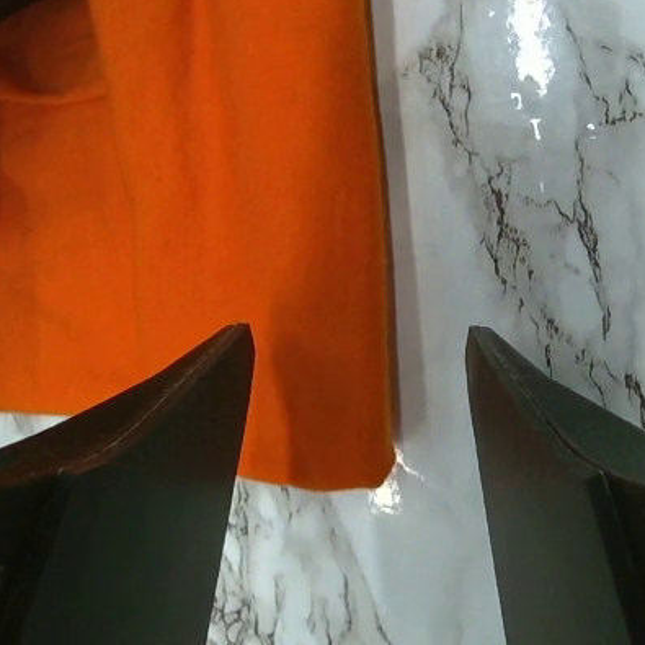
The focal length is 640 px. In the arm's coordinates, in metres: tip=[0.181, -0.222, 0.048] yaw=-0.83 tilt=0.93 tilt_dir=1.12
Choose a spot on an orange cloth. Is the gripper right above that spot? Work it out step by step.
Orange cloth: at (142, 170)
Going straight down, the gripper lands at: (398, 327)
Gap right in the picture ≈ -0.071 m
Gap up in the picture ≈ 0.044 m
Picture right, in the arm's axes = (cos(yaw), sin(yaw)) = (cos(-0.83), sin(-0.83)) = (0.675, -0.738)
Picture up, in the arm's axes = (-sin(yaw), cos(yaw)) = (0.738, 0.675)
Move = gap right × picture right + gap up × picture up = -0.071 × (0.675, -0.738) + 0.044 × (0.738, 0.675) = (-0.015, 0.082) m
New position = tip + move = (0.181, -0.222) + (-0.015, 0.082) = (0.166, -0.140) m
Distance to move = √((-0.015)² + 0.082²) = 0.083 m
Lined up (within 0.02 m)? 0.083 ≥ 0.02, so no
